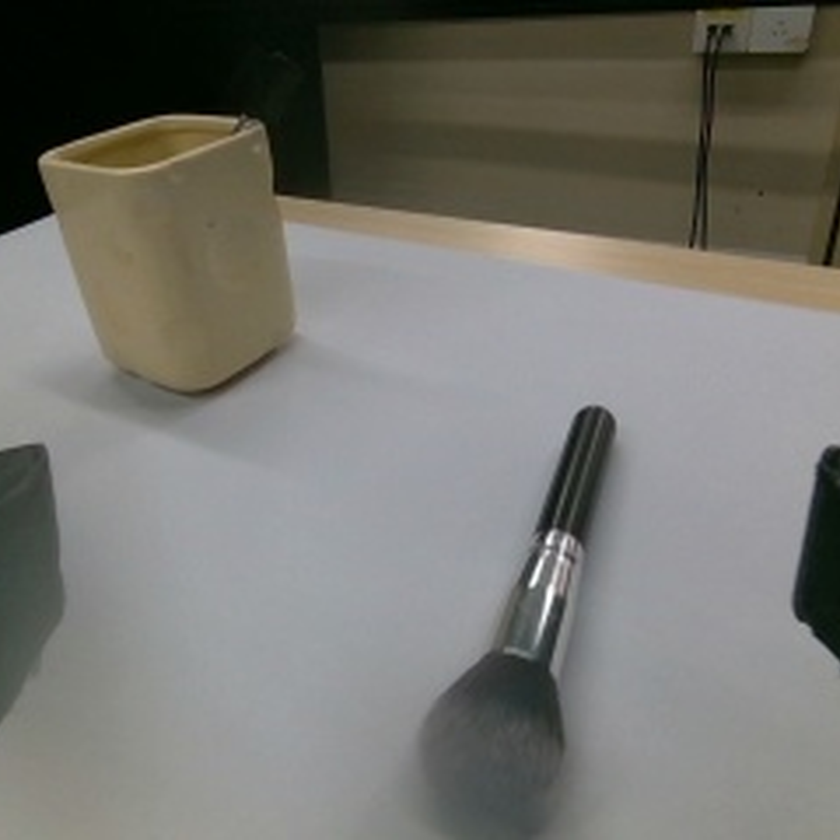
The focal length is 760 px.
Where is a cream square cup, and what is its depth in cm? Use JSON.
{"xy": [173, 250], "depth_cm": 31.5}
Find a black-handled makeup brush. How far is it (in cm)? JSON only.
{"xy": [537, 596], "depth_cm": 21.3}
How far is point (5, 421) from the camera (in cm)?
36.2
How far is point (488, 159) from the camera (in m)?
1.554
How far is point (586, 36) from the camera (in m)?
1.328
